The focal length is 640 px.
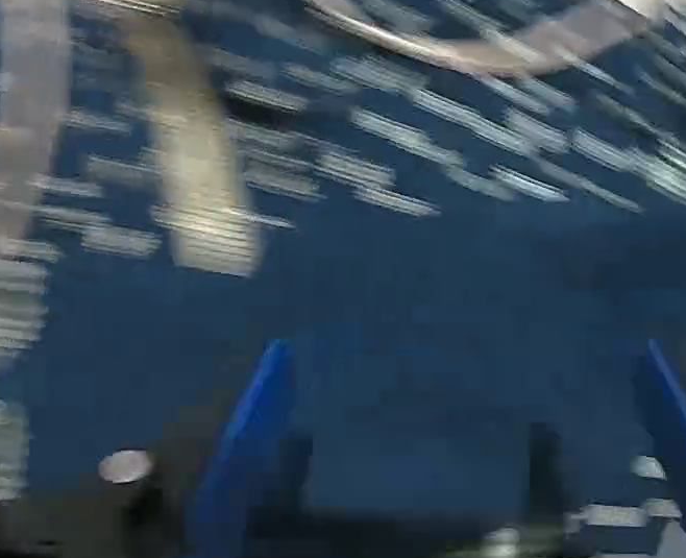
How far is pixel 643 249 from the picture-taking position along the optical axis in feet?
0.76

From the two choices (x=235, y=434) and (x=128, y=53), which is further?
(x=128, y=53)

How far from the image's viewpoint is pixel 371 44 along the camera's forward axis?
0.844ft

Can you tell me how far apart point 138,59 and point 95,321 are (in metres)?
0.10

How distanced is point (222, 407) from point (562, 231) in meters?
0.18

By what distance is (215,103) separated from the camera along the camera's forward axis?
246 millimetres

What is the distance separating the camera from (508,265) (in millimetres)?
234

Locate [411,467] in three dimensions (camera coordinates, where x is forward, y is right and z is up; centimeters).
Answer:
(20.5, 2.1, -6.3)

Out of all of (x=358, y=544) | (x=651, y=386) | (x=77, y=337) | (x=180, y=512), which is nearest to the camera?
(x=180, y=512)

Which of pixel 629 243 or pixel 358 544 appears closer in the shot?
pixel 358 544

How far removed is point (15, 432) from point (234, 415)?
172 millimetres

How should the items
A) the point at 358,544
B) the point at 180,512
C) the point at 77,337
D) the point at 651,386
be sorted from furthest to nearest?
the point at 77,337, the point at 358,544, the point at 651,386, the point at 180,512

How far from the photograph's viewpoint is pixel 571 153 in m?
0.25

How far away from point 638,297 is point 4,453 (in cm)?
25.3

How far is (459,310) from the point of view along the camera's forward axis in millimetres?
228

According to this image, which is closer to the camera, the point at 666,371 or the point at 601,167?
the point at 666,371

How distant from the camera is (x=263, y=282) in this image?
23.6 cm

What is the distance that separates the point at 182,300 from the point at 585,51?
20.6 centimetres

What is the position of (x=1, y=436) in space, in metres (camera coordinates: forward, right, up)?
(0.222, -0.136, -0.066)

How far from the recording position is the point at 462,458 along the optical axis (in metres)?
0.21

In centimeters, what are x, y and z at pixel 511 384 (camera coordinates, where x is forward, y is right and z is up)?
(21.8, 5.8, -3.8)

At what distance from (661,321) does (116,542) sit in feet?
0.69

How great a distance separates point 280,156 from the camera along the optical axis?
250mm
